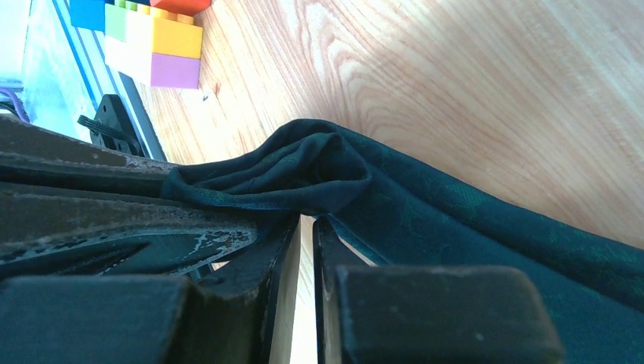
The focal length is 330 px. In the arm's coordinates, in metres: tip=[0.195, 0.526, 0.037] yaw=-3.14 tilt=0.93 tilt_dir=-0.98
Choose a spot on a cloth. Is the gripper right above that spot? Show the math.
Cloth: at (415, 218)
Going straight down, the gripper lands at: (305, 219)
Offset right in the image ≈ 0.048 m
Offset up in the image ≈ 0.007 m
Image right, in the arm's axes = (cos(yaw), sin(yaw)) = (cos(-3.14), sin(-3.14)) = (-1.000, -0.002)
Image up, in the arm's axes = (-sin(yaw), cos(yaw)) = (0.002, -1.000)
Move = offset right × image right + offset up × image up = 0.048 × (-1.000, -0.002) + 0.007 × (0.002, -1.000) = (-0.048, -0.007) m
New position = tip + move = (0.195, 0.526) + (-0.048, -0.007) = (0.147, 0.519) m
Distance to move = √((-0.048)² + (-0.007)²) = 0.049 m
Lined up (within 0.02 m)? 0.049 ≥ 0.02, so no
